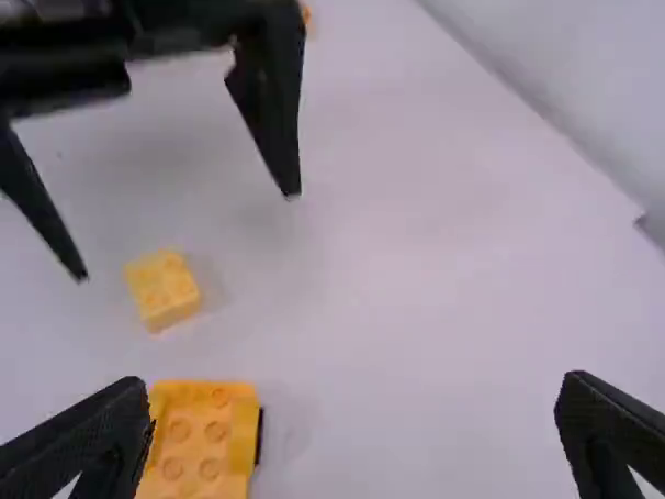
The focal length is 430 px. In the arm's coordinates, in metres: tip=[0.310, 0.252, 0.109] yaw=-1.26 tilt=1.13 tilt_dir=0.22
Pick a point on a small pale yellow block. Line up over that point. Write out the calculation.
Small pale yellow block: pixel (161, 290)
Spot straight below the gripper: (298, 496)
Gap right in the image ≈ -0.085 m
Gap up in the image ≈ 0.095 m
Image right, in the arm's axes = (cos(yaw), sin(yaw)) = (cos(-1.26), sin(-1.26)) = (0.306, -0.952)
Image up, in the arm's axes = (-sin(yaw), cos(yaw)) = (0.952, 0.306)
Move = gap right · image right + gap up · image up = -0.085 · (0.306, -0.952) + 0.095 · (0.952, 0.306) = (0.064, 0.110) m
Target = tip + move = (0.310, 0.252) + (0.064, 0.110) = (0.374, 0.362) m
Length of the move = √(0.064² + 0.110²) = 0.127 m
Already lined up (within 0.02 m)? 0.127 ≥ 0.02, so no
